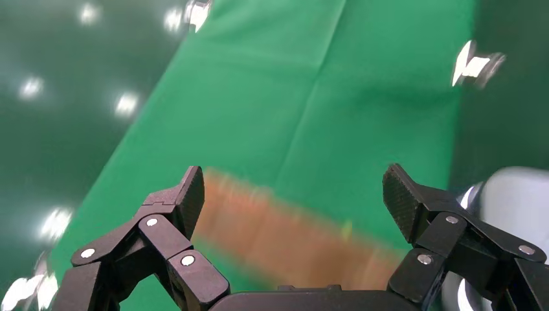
**Find which of the spot at pixel <469, 249> and the spot at pixel <394, 295> lies farther from the camera.**
The farther one is the spot at pixel <469, 249>.

**Tell me how far it is between the spot at pixel <483, 256> and the spot at pixel <481, 248>. No need to be exact.**
Best guess: 3 mm.

**Find out if the spot at pixel <483, 256> is farther than 40 mm from the camera
Write 1 for yes and 0 for no.**
1

